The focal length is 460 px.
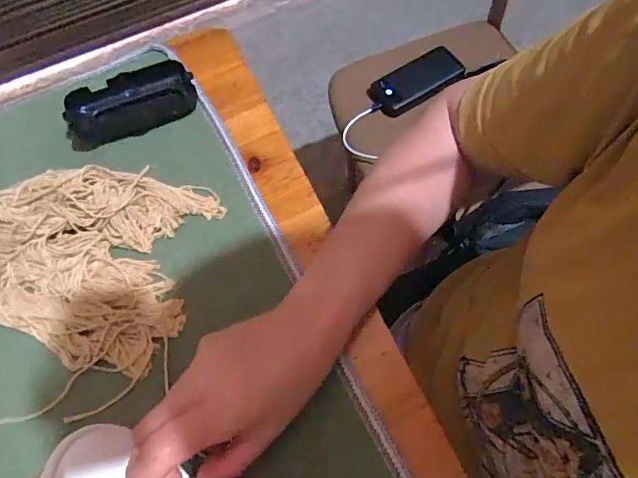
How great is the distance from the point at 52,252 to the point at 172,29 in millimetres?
1427

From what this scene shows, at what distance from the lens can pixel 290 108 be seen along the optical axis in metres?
1.357

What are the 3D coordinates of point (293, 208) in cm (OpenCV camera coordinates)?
(-2.2, -2.6, 39.3)

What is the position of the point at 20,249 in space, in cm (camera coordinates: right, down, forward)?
(-23.5, 0.8, 36.4)

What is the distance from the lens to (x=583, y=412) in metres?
0.241

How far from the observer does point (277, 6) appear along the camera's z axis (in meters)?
1.555

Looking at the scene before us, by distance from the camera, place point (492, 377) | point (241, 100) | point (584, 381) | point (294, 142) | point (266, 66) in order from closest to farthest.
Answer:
point (584, 381) → point (492, 377) → point (241, 100) → point (294, 142) → point (266, 66)

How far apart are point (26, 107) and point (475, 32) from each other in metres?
0.757

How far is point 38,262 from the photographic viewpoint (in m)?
0.362

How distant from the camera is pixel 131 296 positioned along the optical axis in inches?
13.65

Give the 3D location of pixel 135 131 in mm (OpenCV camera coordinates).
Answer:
(-167, -98, 421)

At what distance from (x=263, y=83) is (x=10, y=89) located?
79.1cm

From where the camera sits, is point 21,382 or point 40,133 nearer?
point 21,382

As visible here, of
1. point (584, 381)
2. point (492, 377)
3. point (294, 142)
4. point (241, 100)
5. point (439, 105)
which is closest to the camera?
point (584, 381)

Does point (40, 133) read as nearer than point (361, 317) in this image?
No

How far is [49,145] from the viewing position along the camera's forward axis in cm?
49.8

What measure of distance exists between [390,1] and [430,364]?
4.461 ft

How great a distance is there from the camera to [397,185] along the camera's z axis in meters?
0.349

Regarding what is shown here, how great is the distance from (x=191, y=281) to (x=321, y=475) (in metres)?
0.168

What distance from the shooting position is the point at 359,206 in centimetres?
34.6

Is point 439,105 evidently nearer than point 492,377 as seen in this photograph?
No

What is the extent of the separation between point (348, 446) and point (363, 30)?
4.737 ft

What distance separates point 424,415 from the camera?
316mm
